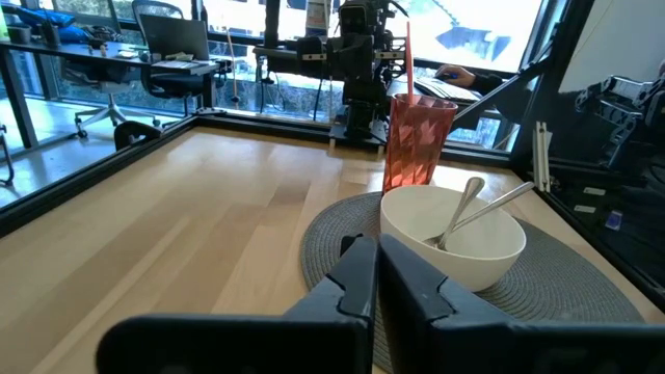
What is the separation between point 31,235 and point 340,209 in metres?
0.354

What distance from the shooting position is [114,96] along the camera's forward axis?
2956 mm

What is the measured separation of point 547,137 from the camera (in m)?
0.653

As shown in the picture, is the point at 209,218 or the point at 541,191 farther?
the point at 541,191

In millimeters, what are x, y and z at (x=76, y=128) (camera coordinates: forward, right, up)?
(2750, -2145, 507)

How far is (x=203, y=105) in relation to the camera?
210.8cm

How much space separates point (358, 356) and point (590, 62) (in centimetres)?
79.0

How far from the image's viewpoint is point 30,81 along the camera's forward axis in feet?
10.310

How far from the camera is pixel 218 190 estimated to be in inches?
19.47

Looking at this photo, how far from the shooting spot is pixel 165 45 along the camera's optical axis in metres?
1.901

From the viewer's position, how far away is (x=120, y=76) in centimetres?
234.9

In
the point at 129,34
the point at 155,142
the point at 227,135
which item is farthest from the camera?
the point at 129,34

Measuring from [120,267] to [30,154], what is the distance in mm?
2723

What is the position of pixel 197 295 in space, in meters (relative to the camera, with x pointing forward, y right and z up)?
(0.306, -0.126, -0.097)

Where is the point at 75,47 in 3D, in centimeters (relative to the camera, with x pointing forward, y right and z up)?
(194.3, -152.2, 83.2)

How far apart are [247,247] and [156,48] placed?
6.501 feet

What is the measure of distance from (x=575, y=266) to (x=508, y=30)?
3.018 m

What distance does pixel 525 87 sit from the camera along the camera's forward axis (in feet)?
2.224

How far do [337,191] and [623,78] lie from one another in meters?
0.589

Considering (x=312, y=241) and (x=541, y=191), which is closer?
(x=312, y=241)

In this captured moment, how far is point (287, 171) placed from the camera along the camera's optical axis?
581 mm

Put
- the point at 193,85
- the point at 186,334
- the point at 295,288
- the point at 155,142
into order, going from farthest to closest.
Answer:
the point at 193,85
the point at 155,142
the point at 295,288
the point at 186,334

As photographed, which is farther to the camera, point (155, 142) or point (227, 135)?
point (227, 135)
